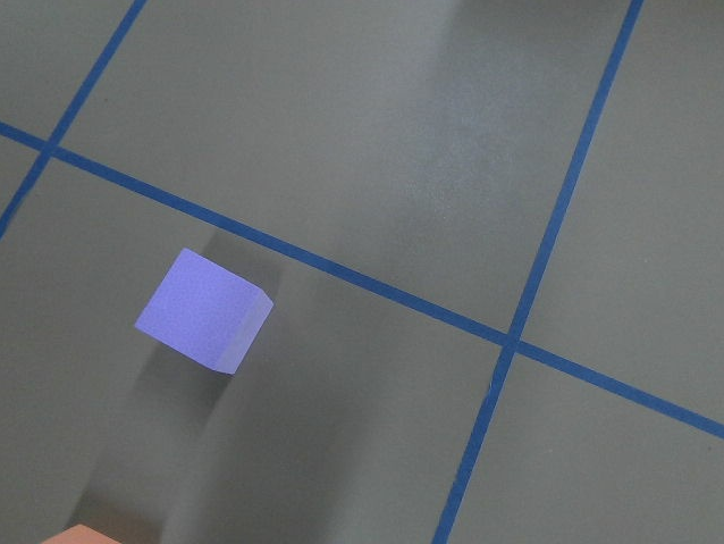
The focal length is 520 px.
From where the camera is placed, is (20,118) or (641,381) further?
(20,118)

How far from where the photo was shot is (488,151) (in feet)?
1.44

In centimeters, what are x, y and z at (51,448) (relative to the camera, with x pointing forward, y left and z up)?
(38.3, 22.7, -12.9)

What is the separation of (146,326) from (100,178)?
0.515ft

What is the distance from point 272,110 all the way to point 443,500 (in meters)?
0.34

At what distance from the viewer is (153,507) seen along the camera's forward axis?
0.38 m

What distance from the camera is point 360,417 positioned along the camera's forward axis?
392mm

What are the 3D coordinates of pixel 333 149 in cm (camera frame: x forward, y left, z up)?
(43.5, 2.4, 10.2)

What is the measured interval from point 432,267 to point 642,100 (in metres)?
0.24

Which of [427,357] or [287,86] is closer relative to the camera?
[427,357]

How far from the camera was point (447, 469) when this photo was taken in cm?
38.5

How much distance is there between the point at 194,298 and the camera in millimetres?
347

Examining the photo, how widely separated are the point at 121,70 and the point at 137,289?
0.629 ft

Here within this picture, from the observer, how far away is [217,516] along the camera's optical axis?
37.5 cm

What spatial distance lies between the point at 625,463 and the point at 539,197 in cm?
21.4

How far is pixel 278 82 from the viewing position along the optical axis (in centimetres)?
44.7

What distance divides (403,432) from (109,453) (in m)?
0.22

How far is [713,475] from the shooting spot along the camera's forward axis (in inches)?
15.26

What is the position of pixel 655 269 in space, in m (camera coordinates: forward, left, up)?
(0.419, -0.235, 0.002)

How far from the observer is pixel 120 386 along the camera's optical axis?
0.39 metres
